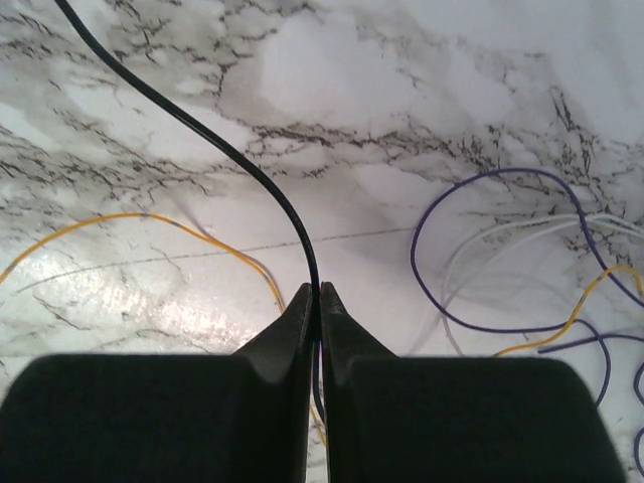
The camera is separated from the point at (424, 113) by 6.5 inches.
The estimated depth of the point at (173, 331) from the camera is 7.3 inches.
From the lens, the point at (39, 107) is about 6.2 inches away.
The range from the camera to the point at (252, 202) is 6.8 inches.
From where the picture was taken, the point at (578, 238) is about 7.2 inches away.
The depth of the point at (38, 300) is 7.1 inches.
